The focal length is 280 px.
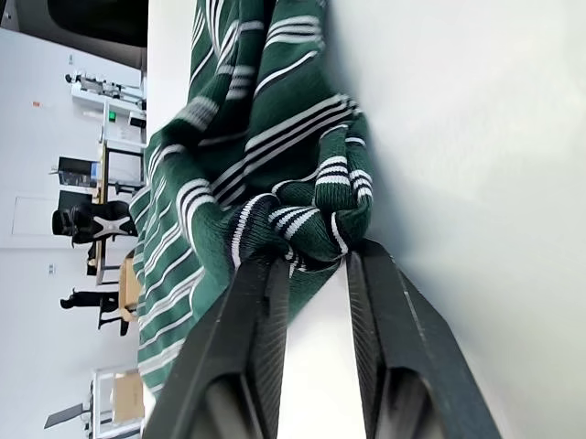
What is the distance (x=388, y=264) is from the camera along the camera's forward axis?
0.234 ft

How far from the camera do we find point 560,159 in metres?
0.060

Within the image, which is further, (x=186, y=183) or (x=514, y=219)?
(x=186, y=183)

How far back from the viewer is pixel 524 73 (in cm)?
6.5

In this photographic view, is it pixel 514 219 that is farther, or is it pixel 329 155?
pixel 329 155

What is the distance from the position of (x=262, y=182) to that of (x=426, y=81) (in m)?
0.065

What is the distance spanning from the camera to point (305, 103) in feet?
0.336

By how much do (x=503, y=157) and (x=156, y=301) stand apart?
0.216 metres

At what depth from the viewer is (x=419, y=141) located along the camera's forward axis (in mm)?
85

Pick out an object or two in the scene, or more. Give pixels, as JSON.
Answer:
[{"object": "black office chair", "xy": [87, 222]}]

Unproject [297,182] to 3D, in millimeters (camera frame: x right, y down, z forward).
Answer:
(-2, -21, 106)

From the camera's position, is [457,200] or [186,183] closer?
[457,200]

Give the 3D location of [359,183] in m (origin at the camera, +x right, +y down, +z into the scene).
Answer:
(0.018, -0.016, 0.087)

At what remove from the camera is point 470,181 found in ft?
0.242

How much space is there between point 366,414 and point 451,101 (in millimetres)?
87

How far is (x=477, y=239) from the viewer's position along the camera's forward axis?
0.073 meters

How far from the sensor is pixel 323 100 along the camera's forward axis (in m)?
0.101
